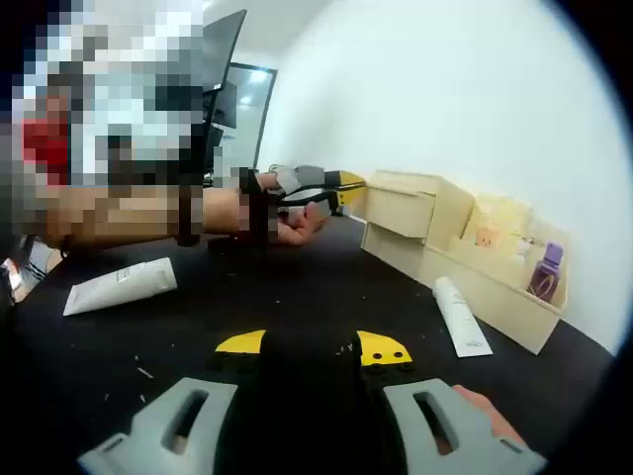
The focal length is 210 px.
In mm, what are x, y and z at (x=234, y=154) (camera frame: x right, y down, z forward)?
(-974, -1004, 2287)

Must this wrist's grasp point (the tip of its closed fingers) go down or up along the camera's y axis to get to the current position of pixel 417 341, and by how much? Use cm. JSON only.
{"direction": "down", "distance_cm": 3.0}

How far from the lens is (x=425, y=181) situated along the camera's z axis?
0.26 m

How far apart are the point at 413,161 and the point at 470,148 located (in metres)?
0.18

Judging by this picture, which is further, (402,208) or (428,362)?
(402,208)

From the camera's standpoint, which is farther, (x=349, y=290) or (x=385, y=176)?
(x=385, y=176)

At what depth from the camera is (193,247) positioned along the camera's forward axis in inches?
9.75

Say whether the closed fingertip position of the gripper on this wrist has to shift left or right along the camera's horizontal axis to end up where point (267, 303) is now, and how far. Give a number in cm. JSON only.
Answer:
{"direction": "left", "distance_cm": 5.1}

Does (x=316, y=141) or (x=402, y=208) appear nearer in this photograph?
(x=402, y=208)

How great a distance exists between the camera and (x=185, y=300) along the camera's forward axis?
0.14 metres

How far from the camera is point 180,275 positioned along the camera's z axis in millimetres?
175

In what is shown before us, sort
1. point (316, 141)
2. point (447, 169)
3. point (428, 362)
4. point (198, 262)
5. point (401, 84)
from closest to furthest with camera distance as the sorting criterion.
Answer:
1. point (428, 362)
2. point (198, 262)
3. point (447, 169)
4. point (401, 84)
5. point (316, 141)

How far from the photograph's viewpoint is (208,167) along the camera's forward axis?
43.99 inches

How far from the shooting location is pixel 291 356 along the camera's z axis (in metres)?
0.12

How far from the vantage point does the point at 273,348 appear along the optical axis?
0.390 ft

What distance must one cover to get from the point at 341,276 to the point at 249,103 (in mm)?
2685

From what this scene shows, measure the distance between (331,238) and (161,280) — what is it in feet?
1.06

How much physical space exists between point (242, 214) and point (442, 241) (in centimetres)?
27.8

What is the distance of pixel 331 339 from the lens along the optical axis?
137 millimetres

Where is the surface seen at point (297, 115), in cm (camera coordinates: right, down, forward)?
(-12.4, -86.6, 130.5)

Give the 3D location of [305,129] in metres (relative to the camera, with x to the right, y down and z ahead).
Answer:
(-0.058, -0.662, 1.163)

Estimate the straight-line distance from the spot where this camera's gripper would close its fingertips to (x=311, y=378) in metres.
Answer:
0.04

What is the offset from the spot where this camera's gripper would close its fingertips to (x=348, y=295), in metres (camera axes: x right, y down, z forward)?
(0.023, 0.004, 0.077)

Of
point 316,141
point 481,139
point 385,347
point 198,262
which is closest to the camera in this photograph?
point 385,347

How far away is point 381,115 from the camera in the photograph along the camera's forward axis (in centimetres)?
60.1

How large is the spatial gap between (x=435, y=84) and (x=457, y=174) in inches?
10.93

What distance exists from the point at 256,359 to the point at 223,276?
0.14 metres
